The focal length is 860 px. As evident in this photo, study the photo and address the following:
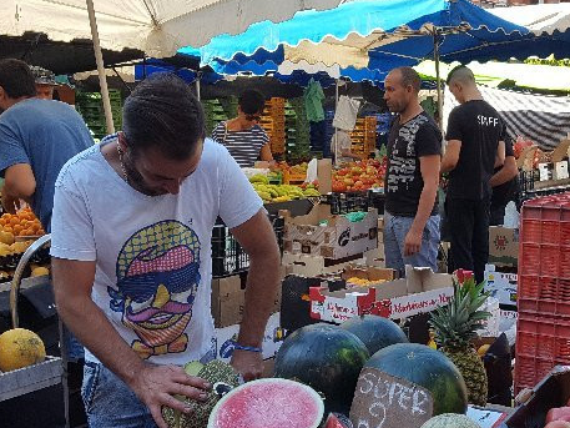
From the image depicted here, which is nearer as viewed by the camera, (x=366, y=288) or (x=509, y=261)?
(x=366, y=288)

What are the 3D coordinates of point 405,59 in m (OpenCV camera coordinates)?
(1.67, -2.12, 11.69)

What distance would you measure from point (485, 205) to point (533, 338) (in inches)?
94.5

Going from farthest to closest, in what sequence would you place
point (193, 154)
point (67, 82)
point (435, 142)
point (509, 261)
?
point (67, 82) > point (509, 261) > point (435, 142) > point (193, 154)

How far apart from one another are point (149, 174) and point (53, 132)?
9.07ft

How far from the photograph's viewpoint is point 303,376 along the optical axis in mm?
2596

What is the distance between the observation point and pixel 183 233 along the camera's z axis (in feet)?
9.29

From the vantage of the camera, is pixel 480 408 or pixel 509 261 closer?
pixel 480 408

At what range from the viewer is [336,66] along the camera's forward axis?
11.4 metres

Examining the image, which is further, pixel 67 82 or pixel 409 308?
pixel 67 82

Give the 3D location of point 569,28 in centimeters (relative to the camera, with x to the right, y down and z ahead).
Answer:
(282, -185, 827)

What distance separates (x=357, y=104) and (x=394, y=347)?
1222 cm

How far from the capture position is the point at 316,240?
728cm

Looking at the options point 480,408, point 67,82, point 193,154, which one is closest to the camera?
point 193,154

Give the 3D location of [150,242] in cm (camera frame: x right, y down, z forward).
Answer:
(-42, 9, 277)

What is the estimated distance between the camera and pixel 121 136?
2583mm

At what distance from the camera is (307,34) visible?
25.2 feet

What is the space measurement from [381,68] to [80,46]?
4.17 metres

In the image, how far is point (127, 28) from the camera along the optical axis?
268 inches

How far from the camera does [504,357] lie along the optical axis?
12.6 ft

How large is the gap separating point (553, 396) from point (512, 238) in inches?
197

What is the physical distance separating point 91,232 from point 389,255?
4311 millimetres

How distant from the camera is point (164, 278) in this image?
2.83m
